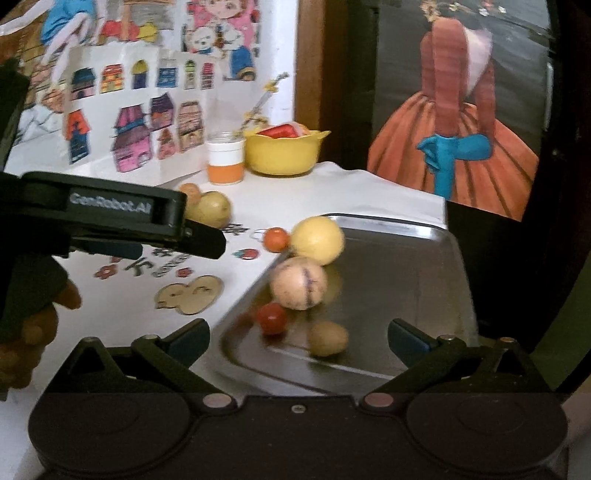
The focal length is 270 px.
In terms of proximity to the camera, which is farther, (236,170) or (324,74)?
(324,74)

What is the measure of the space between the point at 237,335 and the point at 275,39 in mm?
768

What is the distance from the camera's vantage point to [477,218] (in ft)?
2.64

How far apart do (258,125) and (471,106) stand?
65.7cm

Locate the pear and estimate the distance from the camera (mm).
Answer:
(213, 208), 352 mm

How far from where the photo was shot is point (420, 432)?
0.139ft

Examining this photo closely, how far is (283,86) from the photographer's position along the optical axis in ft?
2.20

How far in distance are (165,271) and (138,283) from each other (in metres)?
0.04

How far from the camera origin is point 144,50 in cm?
31.2

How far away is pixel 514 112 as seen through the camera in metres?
0.58

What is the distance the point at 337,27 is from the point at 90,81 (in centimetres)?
68.4

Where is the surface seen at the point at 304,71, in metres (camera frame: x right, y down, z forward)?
(0.019, -0.486, 0.621)

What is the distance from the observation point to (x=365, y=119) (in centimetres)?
81.3

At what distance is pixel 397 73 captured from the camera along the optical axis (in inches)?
27.29

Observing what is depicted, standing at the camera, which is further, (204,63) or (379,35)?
(379,35)

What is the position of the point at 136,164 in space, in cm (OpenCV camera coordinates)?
(-27.4, -15.3, 39.5)

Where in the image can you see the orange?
[190,191]

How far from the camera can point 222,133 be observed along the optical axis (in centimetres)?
54.0

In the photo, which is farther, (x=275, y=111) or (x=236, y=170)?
(x=275, y=111)
